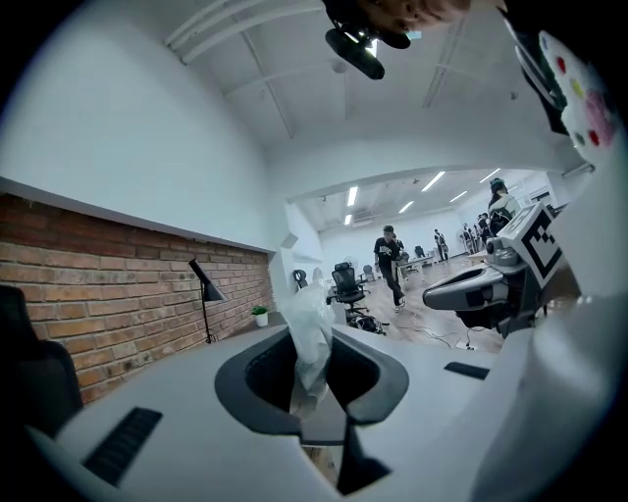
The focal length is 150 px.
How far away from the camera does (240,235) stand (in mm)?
1147

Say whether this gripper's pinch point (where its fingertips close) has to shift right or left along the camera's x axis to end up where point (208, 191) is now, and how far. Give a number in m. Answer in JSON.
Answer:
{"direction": "left", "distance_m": 0.715}

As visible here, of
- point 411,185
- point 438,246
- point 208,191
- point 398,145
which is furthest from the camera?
point 438,246

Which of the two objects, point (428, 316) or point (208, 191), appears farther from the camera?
point (428, 316)

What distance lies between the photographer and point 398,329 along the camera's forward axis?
1.871 meters

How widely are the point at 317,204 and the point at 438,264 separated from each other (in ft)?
16.244

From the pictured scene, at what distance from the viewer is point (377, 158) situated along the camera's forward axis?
1805 mm

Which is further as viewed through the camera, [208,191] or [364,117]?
[364,117]

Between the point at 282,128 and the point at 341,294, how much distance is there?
3182 millimetres

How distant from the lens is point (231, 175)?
1.124 metres

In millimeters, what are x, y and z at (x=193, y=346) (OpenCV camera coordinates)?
(-668, 535, 606)

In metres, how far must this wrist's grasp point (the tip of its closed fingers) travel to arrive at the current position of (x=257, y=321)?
1.162

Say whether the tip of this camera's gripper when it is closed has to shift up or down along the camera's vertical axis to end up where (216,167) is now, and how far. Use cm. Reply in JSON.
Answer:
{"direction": "up", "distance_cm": 70.7}

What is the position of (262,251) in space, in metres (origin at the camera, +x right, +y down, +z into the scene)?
(-0.571, 0.003, 1.610)

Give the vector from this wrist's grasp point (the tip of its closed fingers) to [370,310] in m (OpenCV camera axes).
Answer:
(1.254, 1.259, 2.918)

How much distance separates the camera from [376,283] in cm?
501.3

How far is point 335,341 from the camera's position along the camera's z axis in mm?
84

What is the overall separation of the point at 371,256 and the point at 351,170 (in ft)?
12.418

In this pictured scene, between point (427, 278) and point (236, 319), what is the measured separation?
16.864 feet

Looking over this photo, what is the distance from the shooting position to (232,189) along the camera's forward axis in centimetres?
112.1

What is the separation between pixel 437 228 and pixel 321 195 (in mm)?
5196

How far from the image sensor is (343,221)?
5.227m

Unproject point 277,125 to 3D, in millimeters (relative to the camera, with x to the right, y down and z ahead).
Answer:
(-531, -1863, 1755)

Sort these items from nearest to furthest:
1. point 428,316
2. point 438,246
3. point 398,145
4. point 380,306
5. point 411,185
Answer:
1. point 398,145
2. point 428,316
3. point 380,306
4. point 411,185
5. point 438,246

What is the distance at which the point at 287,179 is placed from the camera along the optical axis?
6.493 ft

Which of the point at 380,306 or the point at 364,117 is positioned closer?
the point at 364,117

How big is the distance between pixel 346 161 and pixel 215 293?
2153 millimetres
